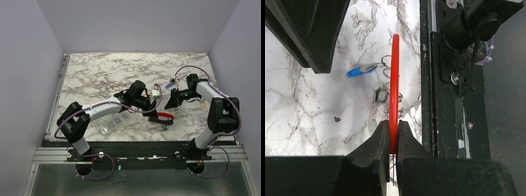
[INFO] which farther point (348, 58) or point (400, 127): point (348, 58)
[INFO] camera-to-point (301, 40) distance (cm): 13.7
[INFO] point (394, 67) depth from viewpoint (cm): 13.5
